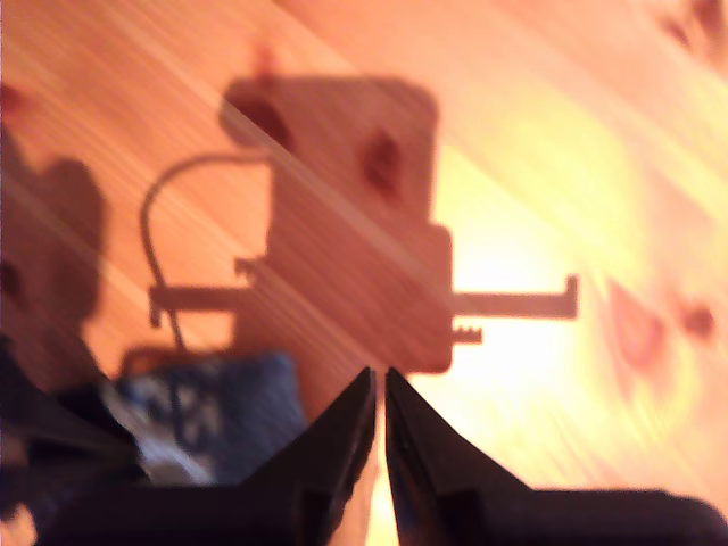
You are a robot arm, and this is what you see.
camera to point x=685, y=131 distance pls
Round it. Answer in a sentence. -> As far as I can tell, point x=685, y=131 is 22 centimetres from the camera.
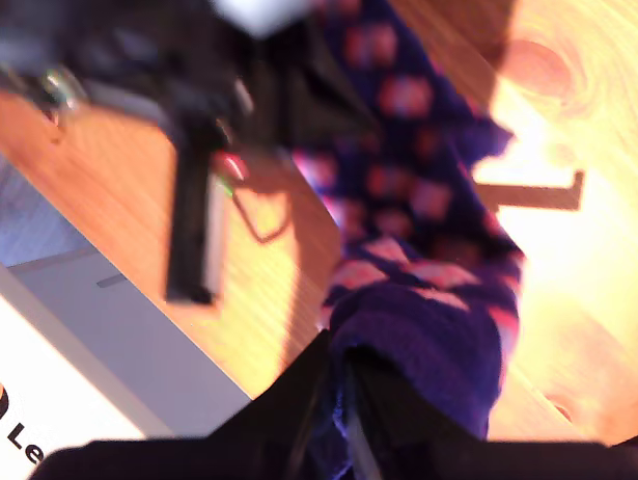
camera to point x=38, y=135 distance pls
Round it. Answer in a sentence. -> As far as I can tell, point x=38, y=135 is 29 centimetres from the camera.
